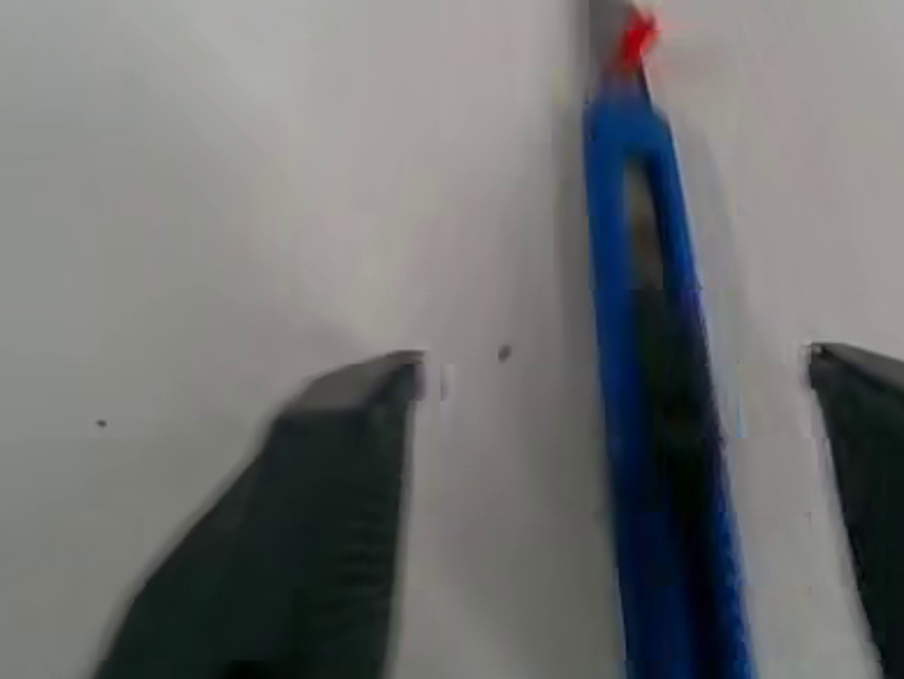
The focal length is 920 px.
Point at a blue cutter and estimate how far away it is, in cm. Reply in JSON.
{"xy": [689, 656], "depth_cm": 10.1}
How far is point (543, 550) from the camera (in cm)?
10.9
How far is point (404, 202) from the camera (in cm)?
13.3
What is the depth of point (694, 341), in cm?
11.9
